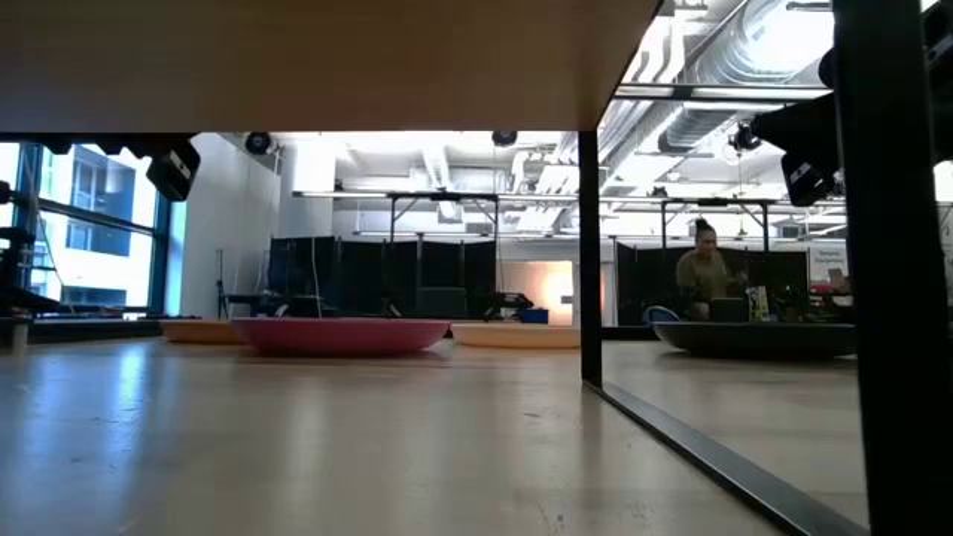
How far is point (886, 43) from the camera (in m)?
0.377
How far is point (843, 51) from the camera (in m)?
0.405
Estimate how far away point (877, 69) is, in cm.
38.4
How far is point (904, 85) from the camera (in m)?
0.339
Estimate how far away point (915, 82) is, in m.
0.335
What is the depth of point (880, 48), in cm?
38.0
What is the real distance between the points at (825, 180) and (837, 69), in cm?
9.4
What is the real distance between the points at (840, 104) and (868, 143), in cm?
5.1
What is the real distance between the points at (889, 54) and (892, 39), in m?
0.011
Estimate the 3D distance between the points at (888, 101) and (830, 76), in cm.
9.3
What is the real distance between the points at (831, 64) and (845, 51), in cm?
1.6
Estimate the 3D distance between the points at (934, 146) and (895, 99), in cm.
5.9
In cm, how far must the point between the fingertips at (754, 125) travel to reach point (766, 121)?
0.9
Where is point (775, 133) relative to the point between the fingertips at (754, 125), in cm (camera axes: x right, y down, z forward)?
1.2, 0.8, -0.7
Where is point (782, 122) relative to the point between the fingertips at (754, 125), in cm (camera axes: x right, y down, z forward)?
1.6, 0.1, -1.0
